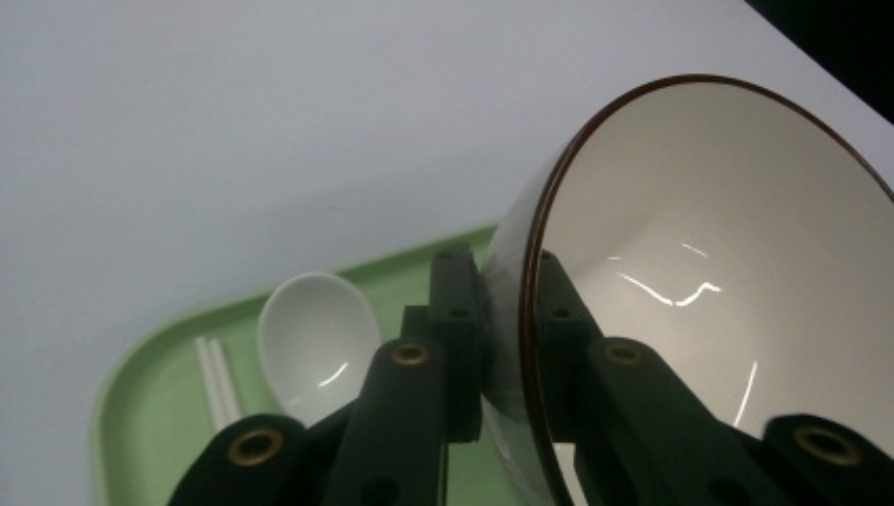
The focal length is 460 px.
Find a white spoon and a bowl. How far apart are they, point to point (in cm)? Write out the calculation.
White spoon: at (311, 342), depth ≈ 17.5 cm
Bowl: at (696, 285), depth ≈ 13.9 cm
Difference across the image ≈ 13.1 cm
Depth difference = 17.5 − 13.9 = 3.6 cm
Distance = √(difference across the image² + depth difference²) = √(13.1² + 3.6²) = 13.6 cm
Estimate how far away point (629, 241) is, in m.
0.140
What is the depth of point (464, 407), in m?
0.075
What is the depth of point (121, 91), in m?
0.224
